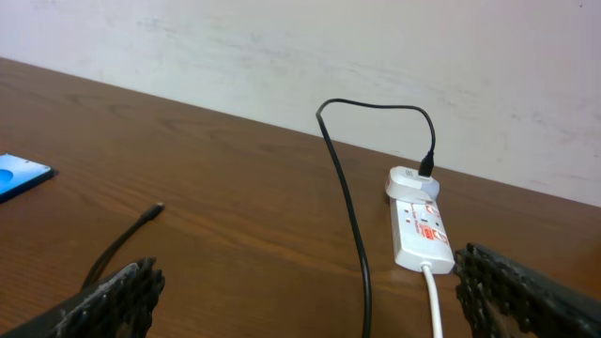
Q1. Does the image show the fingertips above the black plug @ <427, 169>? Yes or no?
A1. no

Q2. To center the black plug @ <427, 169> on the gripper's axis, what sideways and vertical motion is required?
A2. right 18.3cm / down 11.1cm

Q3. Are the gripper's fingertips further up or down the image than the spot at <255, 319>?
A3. up

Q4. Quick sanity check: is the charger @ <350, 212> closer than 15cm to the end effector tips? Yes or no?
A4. no

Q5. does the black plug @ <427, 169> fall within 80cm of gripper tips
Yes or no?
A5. yes

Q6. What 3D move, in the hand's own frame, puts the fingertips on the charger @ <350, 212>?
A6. right 7.0cm / down 15.8cm / forward 28.3cm

